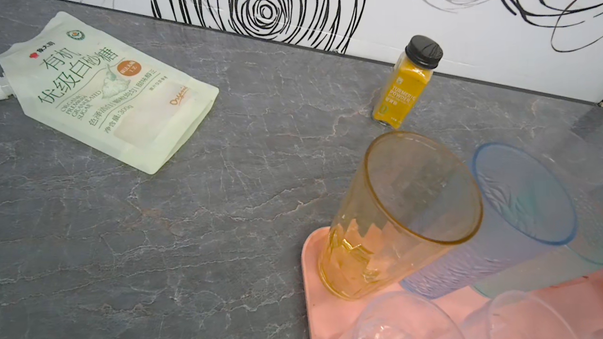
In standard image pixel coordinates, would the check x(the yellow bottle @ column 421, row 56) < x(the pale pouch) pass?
No

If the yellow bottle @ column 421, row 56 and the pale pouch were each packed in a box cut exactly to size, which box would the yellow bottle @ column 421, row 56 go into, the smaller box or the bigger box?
The smaller box

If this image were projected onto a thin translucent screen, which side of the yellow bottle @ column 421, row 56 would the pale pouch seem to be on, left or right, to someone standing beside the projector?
Left

